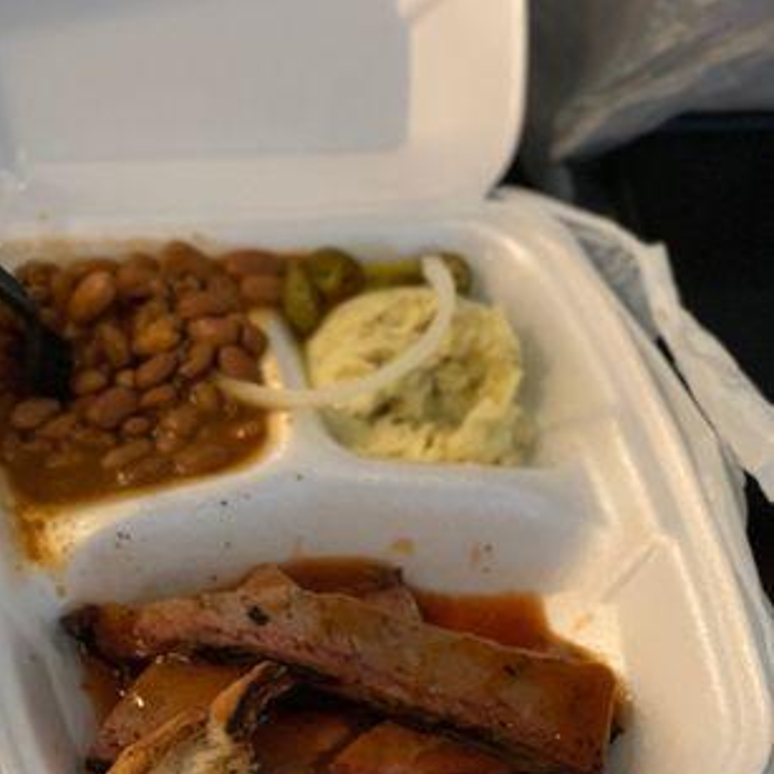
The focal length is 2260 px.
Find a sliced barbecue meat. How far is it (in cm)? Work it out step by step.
Position in the image: (384, 666)
Endpoints: (76, 611), (611, 722)
Size in pixels = √((611 - 76)² + (722 - 611)²) = 546 px
Physical size ≈ 16.4 cm
Distance from the camera = focal length × physical size / size in pixels = 2260 × 16.4 / 546 = 67.9 cm
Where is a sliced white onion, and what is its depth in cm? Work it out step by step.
Position in the image: (379, 374)
Endpoints: (248, 404), (455, 308)
Size in pixels = √((455 - 248)² + (404 - 308)²) = 228 px
Physical size ≈ 7.5 cm
Distance from the camera = focal length × physical size / size in pixels = 2260 × 7.5 / 228 = 74.3 cm
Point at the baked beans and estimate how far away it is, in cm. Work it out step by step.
Position in the image: (132, 371)
Endpoints: (6, 465), (281, 263)
Size in pixels = √((281 - 6)² + (465 - 263)²) = 341 px
Physical size ≈ 11.2 cm
Distance from the camera = focal length × physical size / size in pixels = 2260 × 11.2 / 341 = 74.2 cm
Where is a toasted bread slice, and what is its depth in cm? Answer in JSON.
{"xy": [195, 762], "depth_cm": 65.5}
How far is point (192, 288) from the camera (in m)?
0.754
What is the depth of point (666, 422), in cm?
73.6
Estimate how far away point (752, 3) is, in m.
0.816
